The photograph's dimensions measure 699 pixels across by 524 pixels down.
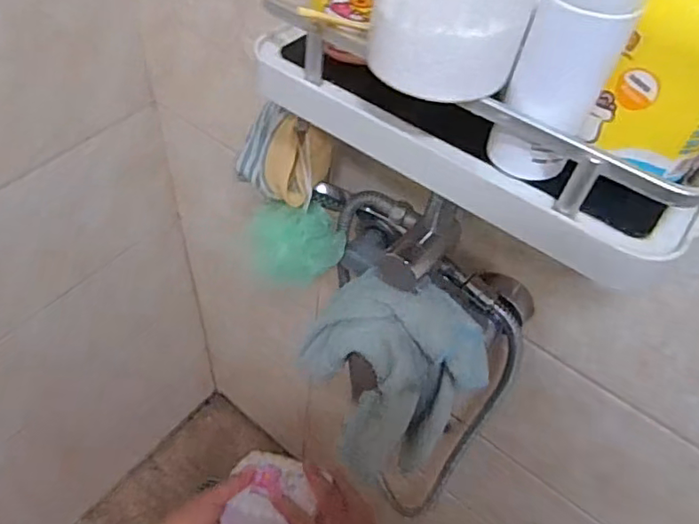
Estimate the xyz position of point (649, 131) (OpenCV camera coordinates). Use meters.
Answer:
(0.174, -0.076, 0.342)

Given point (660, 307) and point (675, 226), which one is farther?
point (660, 307)

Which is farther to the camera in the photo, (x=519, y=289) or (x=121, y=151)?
(x=121, y=151)

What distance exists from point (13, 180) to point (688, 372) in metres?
0.729

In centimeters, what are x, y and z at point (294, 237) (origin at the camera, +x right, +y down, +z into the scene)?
(-5.2, -2.3, 52.9)

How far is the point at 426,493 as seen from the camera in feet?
2.646

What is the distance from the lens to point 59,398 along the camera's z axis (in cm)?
97.9

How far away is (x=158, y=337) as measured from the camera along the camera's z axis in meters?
1.076

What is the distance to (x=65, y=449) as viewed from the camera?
108.2 centimetres

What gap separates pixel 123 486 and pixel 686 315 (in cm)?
125.6

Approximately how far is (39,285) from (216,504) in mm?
461

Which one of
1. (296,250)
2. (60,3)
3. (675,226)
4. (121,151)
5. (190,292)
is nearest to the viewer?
(675,226)

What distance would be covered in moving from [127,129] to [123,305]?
34.3cm

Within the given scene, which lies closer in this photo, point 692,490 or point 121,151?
point 692,490

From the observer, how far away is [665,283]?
0.447 meters

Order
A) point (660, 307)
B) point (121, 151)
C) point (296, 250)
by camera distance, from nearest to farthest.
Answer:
point (660, 307) < point (296, 250) < point (121, 151)

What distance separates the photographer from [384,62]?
12.15 inches

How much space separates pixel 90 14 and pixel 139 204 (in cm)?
29.6

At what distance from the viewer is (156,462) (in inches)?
53.17

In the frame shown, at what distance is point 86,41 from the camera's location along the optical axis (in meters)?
0.623

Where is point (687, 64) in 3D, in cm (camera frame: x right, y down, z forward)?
(18.1, -10.6, 31.7)

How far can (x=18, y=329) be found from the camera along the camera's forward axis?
807 mm

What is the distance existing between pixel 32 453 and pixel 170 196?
22.69 inches
